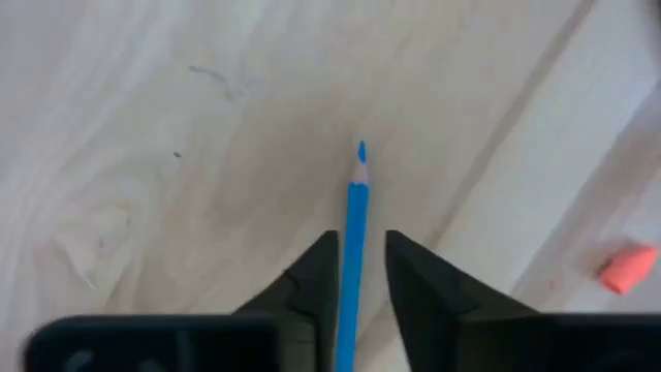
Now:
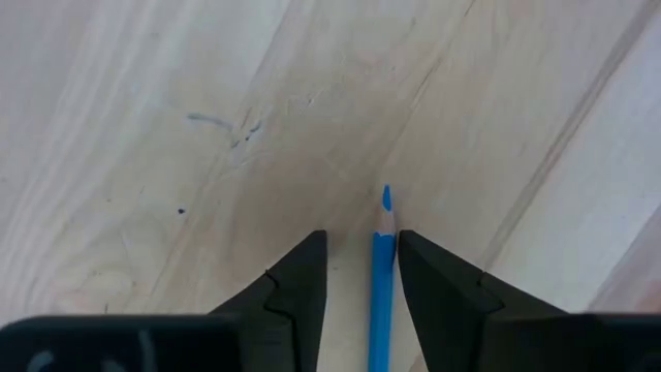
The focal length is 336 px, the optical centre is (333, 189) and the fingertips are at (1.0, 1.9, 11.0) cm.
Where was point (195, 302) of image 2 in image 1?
[186, 241]
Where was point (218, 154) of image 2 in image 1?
[214, 104]
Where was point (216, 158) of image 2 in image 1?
[212, 107]
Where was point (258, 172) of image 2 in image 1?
[250, 122]
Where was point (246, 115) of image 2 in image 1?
[241, 71]
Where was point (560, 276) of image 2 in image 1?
[509, 232]
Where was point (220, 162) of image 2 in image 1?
[215, 111]
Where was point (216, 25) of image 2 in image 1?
out of view
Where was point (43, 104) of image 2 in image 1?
[52, 49]
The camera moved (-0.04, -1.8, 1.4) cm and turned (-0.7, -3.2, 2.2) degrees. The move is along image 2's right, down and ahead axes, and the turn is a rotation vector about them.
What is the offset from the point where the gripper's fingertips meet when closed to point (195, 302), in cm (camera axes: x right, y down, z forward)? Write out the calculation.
Match in image 1: (186, 241)
Lens distortion: small
Corrected for the turn = (186, 241) rotated by (0.7, 3.2, -2.2) degrees = (210, 241)
Disparity in y = 241 - 302 = -61 px
Pixels from centre = 241 - 189 = 52 px
Depth = (focal length · move down - pixels from centre · move ahead) / disparity = (336 · (-1.8) - 52 · 1.4) / (-61) = (-604.8 - 72.8) / (-61) = -677.6 / (-61) = 11.1 cm
Right of the camera = (x - centre x) · depth / focal length = (195 - 333) · 11.1 / 336 = -4.6 cm
Down from the camera = (y - centre y) · depth / focal length = (302 - 189) · 11.1 / 336 = 3.7 cm
From the fingertips = (right, down, depth) - fingertips = (-4.6, 3.7, 11.1) - (1.0, 1.9, 11.0) = (-5.6, 1.8, 0.1) cm
Between the fingers? no
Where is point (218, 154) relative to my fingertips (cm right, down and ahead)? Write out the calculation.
Match in image 1: (214, 104)
Lens distortion: small
Corrected for the turn = (214, 104) rotated by (0.7, 3.2, -2.2) degrees = (231, 105)
Disparity in y = 105 - 154 = -49 px
Pixels from centre = 105 - 189 = -84 px
Depth = (focal length · move down - pixels from centre · move ahead) / disparity = (336 · (-1.8) - (-84) · 1.4) / (-49) = (-604.8 - (-117.6)) / (-49) = -487.2 / (-49) = 9.9 cm
Right of the camera = (x - centre x) · depth / focal length = (218 - 333) · 9.9 / 336 = -3.4 cm
Down from the camera = (y - centre y) · depth / focal length = (154 - 189) · 9.9 / 336 = -1.0 cm
From the fingertips = (right, down, depth) - fingertips = (-3.4, -1.0, 9.9) - (1.0, 1.9, 11.0) = (-4.4, -2.9, -1.1) cm
Between the fingers? no
